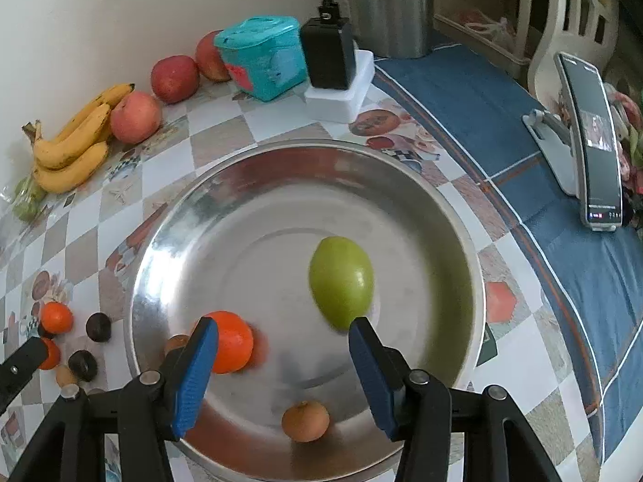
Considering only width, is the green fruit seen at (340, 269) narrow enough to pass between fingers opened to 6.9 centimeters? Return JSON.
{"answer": true}

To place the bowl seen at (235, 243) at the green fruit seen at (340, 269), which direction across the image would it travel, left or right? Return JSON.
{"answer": "right"}

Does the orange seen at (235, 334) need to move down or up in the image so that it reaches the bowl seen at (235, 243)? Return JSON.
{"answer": "up"}

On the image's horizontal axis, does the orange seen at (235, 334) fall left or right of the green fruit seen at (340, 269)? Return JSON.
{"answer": "left"}

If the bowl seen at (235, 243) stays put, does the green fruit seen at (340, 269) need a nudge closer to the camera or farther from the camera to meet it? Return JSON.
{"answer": "farther"}

